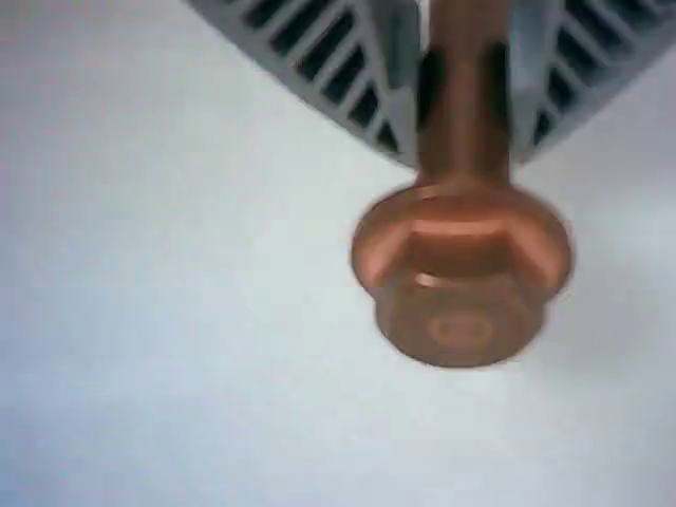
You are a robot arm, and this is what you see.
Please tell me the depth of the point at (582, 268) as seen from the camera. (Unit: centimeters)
18.2
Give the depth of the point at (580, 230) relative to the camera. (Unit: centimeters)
17.5
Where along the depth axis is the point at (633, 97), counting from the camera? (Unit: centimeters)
15.5
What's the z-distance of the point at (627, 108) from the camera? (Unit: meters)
0.156
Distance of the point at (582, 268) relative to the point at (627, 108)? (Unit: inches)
2.3
